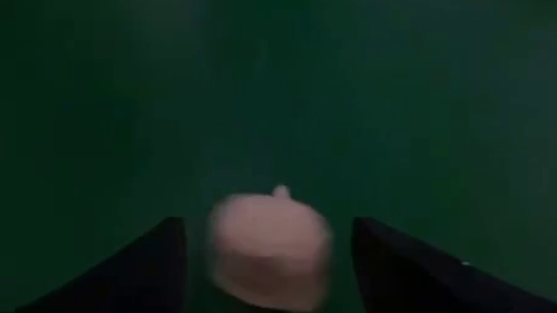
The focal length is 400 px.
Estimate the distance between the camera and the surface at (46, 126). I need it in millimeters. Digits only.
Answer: 146
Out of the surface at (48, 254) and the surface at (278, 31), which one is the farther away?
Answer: surface at (278, 31)
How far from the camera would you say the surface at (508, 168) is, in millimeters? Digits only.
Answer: 158
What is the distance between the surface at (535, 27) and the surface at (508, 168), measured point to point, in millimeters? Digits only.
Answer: 76
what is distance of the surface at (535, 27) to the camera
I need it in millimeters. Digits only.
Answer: 192
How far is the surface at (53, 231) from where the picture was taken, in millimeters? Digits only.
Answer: 129
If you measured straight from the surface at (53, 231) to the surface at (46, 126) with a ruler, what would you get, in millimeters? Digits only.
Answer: 43
